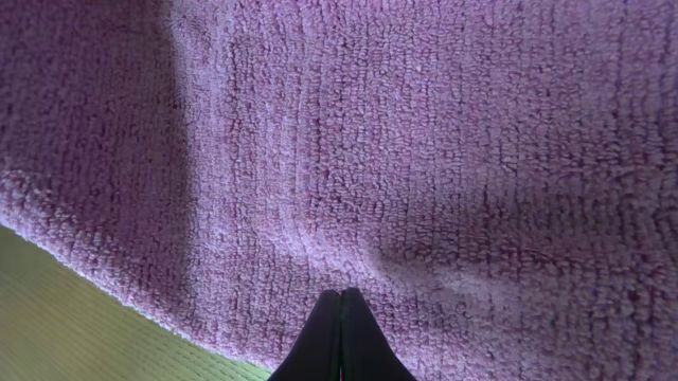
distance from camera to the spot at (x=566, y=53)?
approximately 9.1 centimeters
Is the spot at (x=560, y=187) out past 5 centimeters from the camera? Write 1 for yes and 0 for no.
1
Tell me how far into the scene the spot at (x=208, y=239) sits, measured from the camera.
approximately 13.6 centimeters
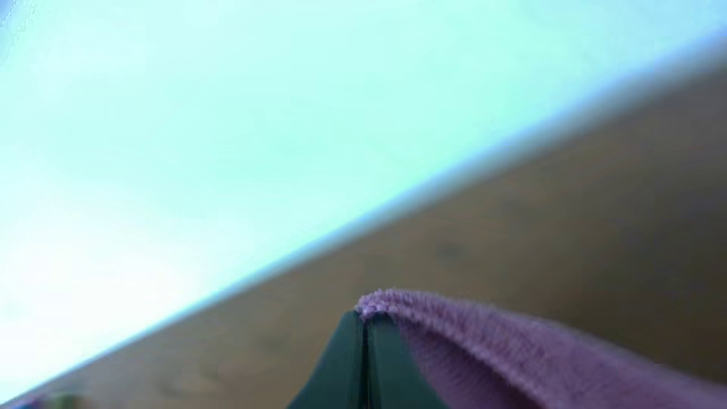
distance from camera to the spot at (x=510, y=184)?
approximately 34.5 centimeters
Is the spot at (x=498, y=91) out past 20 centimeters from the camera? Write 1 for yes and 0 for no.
1
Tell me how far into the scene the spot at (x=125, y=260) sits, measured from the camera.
approximately 51.6 centimeters
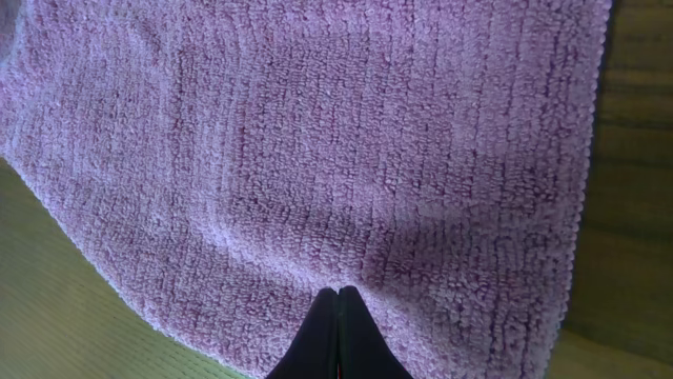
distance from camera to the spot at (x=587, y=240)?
approximately 9.0 centimeters
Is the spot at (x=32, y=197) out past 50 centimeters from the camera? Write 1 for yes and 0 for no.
0
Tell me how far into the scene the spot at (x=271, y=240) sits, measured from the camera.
approximately 12.4 centimeters
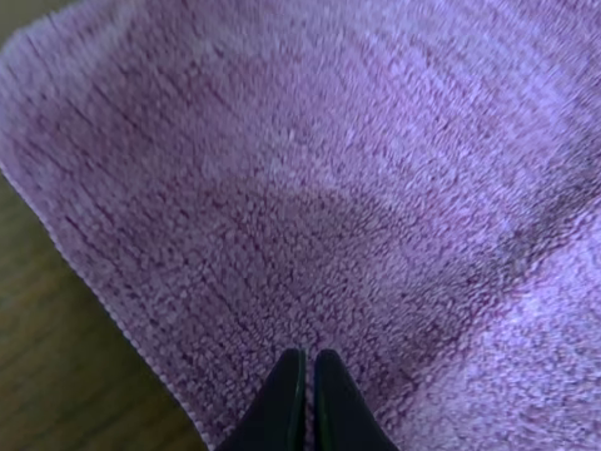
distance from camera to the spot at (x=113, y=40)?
approximately 11.7 centimeters
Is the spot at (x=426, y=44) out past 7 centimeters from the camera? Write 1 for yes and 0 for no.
1
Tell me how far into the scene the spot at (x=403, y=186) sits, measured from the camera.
approximately 11.5 centimeters
